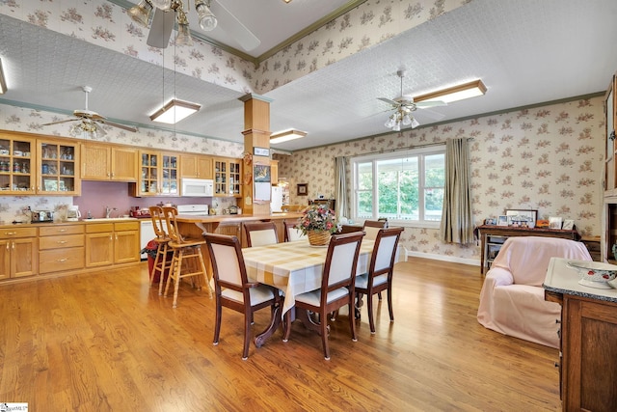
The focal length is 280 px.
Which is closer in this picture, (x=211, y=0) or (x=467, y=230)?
(x=211, y=0)

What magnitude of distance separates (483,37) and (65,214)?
21.5ft

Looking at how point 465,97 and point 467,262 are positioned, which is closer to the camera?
point 465,97

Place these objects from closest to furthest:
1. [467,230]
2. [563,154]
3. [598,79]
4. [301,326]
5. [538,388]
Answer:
[538,388]
[301,326]
[598,79]
[563,154]
[467,230]

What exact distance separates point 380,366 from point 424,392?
34 centimetres

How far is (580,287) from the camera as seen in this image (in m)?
1.36

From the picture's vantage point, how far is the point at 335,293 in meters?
2.26

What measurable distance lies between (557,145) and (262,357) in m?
5.31

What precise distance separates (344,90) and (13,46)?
142 inches

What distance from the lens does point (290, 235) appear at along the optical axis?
3312mm

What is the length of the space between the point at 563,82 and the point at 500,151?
1.42 m

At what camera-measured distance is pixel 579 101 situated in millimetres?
4289

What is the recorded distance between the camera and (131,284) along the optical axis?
13.4ft

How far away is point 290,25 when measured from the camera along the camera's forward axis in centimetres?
325

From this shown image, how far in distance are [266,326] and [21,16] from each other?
3.42 metres

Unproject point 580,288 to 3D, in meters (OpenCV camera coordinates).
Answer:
(1.28, 0.39, 1.34)

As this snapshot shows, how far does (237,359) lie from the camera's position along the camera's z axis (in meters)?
2.14

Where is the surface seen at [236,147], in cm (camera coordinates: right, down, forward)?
(-186, -153, 739)

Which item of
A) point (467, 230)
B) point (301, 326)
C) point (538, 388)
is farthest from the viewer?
point (467, 230)

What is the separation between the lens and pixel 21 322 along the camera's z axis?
2787 mm

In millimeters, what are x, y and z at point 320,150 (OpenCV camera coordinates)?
(337, -1565, 7973)

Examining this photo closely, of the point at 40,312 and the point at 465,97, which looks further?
the point at 465,97

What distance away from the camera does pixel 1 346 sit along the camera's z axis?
2.32 meters
